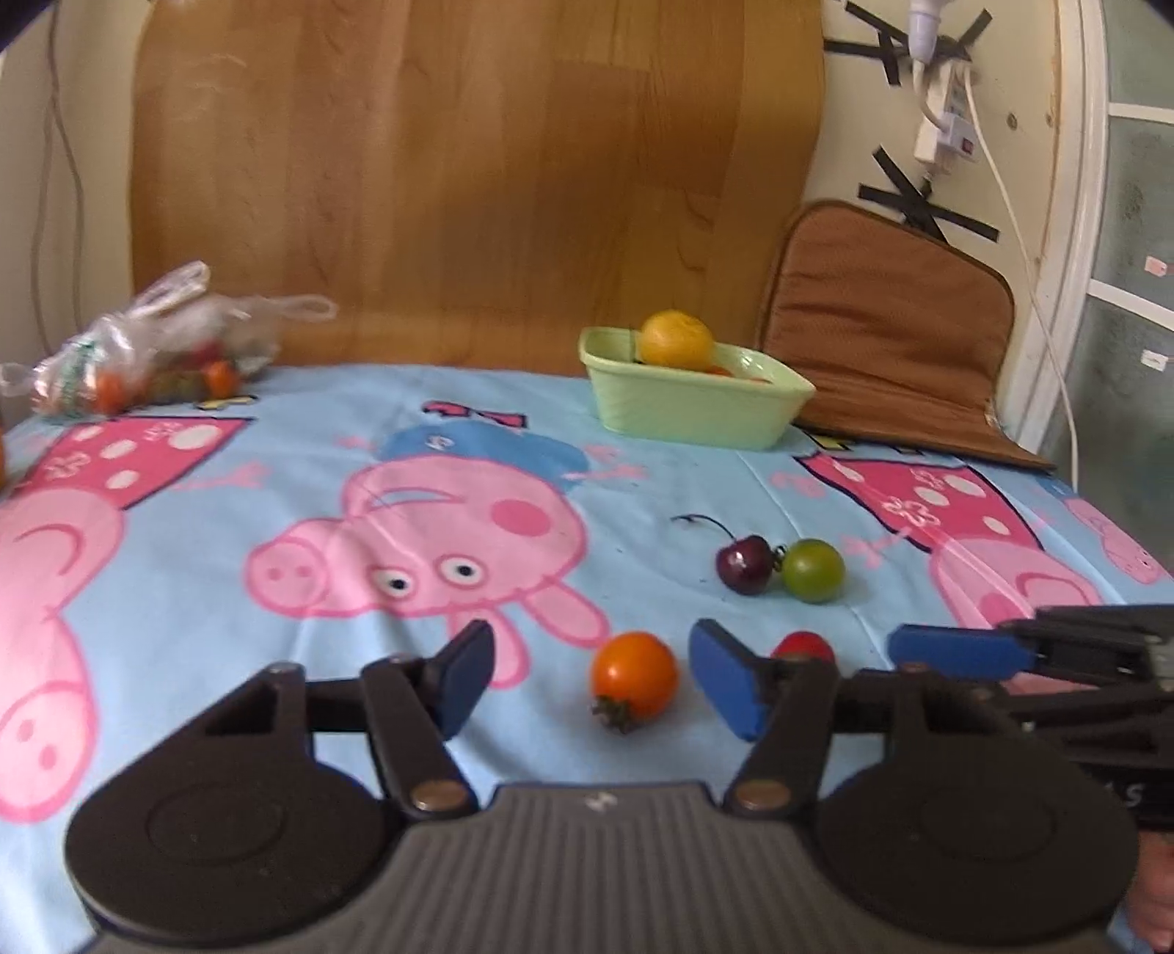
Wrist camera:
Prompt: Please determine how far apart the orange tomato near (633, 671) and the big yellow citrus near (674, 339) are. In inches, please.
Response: 13.7 inches

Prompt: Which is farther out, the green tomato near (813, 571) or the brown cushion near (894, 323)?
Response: the brown cushion

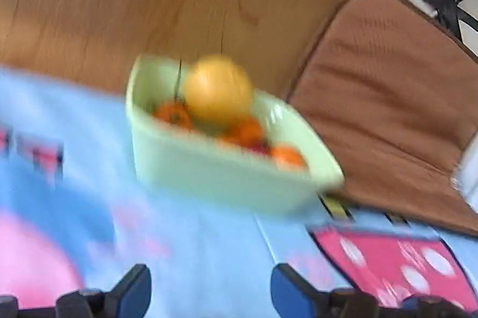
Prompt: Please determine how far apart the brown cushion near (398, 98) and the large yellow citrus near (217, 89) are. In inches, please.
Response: 11.8 inches

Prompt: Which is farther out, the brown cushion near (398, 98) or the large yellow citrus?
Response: the brown cushion

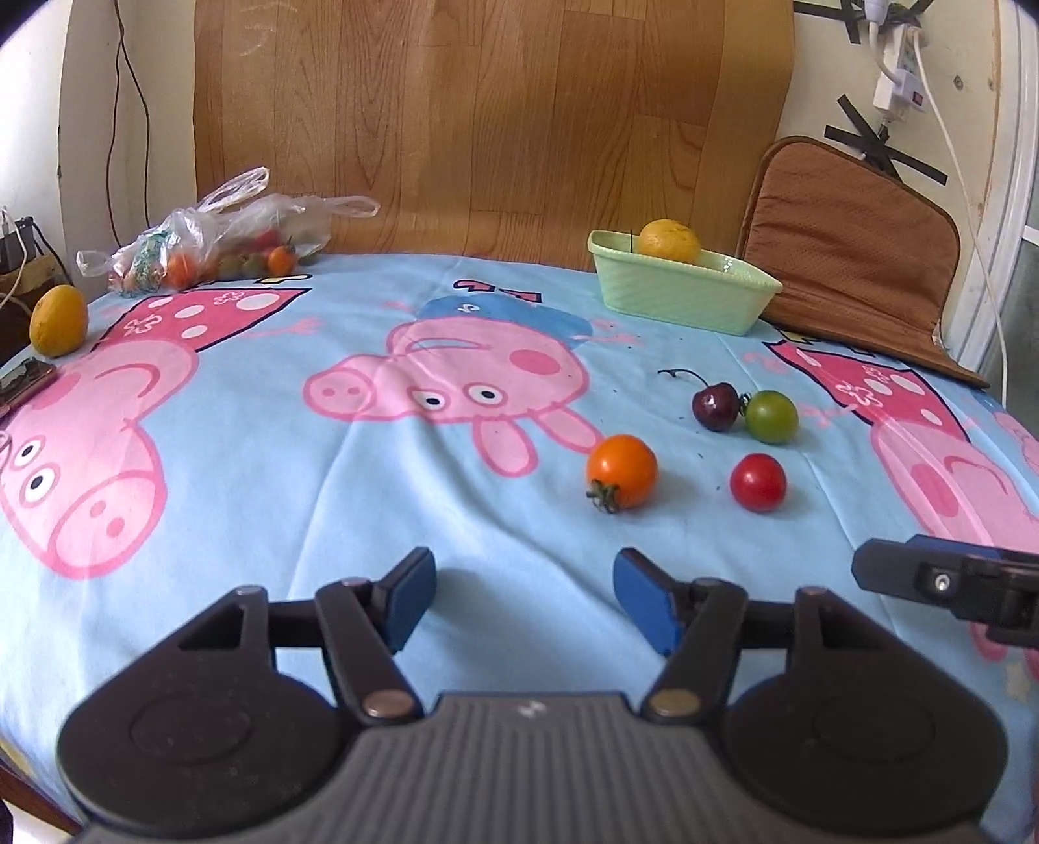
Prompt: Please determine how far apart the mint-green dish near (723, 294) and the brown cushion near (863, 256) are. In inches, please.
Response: 13.8 inches

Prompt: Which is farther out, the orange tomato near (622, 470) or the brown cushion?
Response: the brown cushion

